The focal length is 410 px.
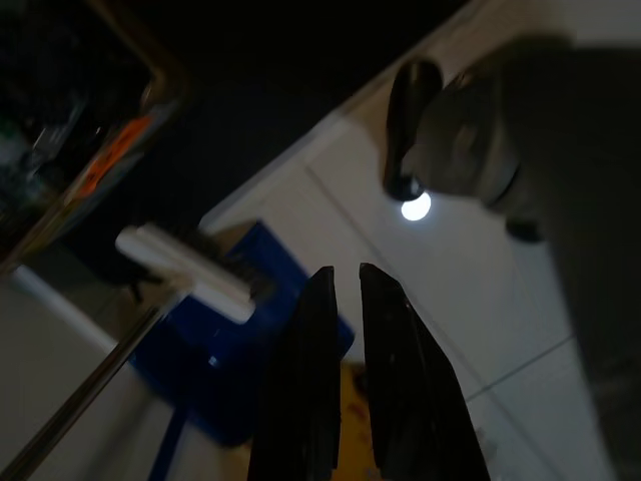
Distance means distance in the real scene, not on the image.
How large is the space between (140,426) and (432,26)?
63.5 centimetres

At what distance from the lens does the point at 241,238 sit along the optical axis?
0.60 metres

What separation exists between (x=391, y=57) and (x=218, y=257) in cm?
36.5

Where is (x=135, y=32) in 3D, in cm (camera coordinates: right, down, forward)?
(-18.9, -20.9, 40.9)

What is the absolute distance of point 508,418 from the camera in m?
0.79

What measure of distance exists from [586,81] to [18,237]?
53.2cm

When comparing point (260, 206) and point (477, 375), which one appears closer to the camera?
point (260, 206)

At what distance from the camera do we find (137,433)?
49.5 centimetres

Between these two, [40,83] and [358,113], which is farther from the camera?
[358,113]

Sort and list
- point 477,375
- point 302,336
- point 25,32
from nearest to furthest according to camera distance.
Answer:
point 302,336
point 25,32
point 477,375

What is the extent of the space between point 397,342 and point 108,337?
565mm

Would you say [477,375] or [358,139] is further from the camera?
[477,375]

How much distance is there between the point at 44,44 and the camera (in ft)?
1.21

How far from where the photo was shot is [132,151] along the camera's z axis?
46.8cm

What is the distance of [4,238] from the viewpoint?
0.44 metres

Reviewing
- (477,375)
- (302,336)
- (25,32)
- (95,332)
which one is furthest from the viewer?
(477,375)

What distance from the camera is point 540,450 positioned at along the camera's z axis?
0.83m

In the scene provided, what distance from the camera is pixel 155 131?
0.48 meters

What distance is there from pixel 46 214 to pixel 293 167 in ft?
1.03

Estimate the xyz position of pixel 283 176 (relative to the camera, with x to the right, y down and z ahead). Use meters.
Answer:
(-0.059, -0.093, 0.605)

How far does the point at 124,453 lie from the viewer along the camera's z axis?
1.515 ft

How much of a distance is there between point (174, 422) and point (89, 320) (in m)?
0.18

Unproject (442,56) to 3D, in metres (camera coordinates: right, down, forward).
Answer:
(0.161, -0.249, 0.554)
